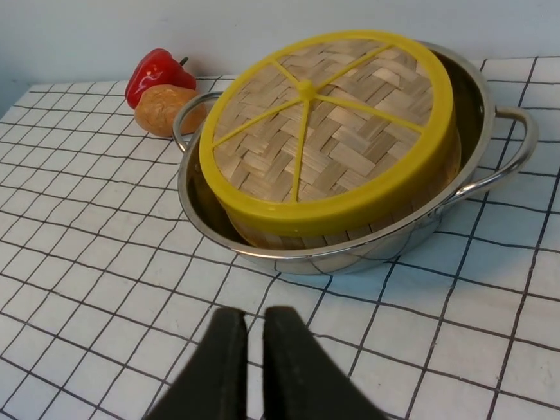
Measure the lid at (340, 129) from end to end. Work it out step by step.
Actual size: about 21.7 cm
Edges: (202, 169), (451, 98)
Apparent size = sqrt((451 - 202)^2 + (169 - 98)^2) = 259 px
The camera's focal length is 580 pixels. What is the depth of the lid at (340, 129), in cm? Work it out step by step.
Distance = focal length * actual size / apparent size = 580 * 21.7 / 259 = 48.6 cm
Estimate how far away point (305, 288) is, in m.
0.508
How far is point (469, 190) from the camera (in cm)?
42.0
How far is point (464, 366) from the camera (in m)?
0.407
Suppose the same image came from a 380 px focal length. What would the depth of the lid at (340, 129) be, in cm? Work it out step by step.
Distance = focal length * actual size / apparent size = 380 * 21.7 / 259 = 31.8 cm
